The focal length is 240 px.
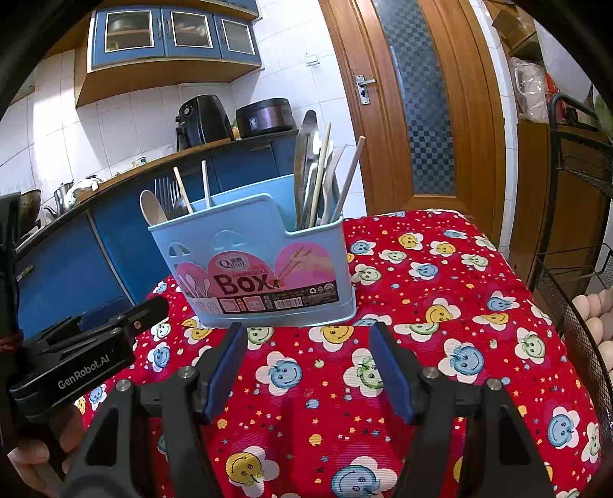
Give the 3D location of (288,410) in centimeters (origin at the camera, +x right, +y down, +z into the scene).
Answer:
(-1.4, 10.8, 15.3)

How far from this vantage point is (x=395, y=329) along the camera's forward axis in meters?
0.184

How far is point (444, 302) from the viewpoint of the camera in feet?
0.685

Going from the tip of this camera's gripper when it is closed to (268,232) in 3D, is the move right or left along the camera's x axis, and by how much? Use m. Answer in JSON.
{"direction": "left", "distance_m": 0.032}

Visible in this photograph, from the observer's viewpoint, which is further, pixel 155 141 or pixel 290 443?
pixel 155 141

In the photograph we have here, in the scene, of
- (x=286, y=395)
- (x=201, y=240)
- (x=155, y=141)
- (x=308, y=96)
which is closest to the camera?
(x=286, y=395)

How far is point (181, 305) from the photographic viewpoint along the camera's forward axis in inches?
12.64

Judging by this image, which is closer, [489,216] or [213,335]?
[213,335]

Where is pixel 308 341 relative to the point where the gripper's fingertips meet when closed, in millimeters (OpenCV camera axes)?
(0, 30, 72)

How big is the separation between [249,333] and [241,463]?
0.127 metres

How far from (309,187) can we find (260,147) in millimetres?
894

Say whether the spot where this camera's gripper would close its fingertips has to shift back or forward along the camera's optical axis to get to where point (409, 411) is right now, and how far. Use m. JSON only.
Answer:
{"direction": "back", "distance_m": 0.068}

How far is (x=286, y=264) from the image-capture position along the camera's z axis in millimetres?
200

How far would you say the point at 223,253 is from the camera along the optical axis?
196mm

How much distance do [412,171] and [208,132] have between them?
3.488 ft

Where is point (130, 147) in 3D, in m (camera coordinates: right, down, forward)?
(-0.869, -0.583, 0.800)

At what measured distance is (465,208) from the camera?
1.092 m

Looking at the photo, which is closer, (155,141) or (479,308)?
(479,308)

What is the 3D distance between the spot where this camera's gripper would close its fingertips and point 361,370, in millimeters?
70

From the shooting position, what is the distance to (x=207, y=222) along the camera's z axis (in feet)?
0.597

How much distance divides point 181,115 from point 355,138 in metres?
0.935

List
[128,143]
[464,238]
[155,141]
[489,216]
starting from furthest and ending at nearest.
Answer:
[489,216] → [155,141] → [128,143] → [464,238]

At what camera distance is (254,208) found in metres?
0.173

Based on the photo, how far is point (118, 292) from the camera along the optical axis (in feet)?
1.613

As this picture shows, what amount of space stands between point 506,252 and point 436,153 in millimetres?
719

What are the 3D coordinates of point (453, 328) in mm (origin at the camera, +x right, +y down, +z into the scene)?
(122, 52, 164)

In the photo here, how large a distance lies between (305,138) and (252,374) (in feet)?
0.720
